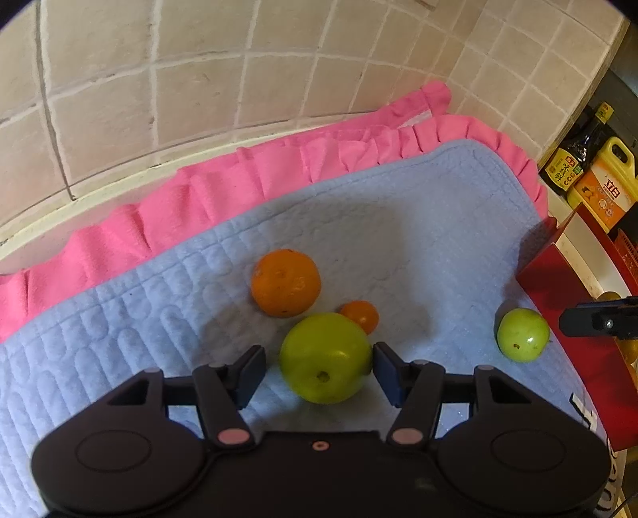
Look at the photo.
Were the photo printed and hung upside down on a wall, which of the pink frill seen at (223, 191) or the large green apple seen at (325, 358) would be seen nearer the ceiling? the large green apple
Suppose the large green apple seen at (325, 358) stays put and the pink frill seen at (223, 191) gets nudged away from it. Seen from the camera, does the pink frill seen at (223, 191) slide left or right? left
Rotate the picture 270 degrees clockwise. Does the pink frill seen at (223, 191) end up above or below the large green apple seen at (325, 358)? below
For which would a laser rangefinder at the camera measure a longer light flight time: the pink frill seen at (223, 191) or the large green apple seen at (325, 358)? the pink frill
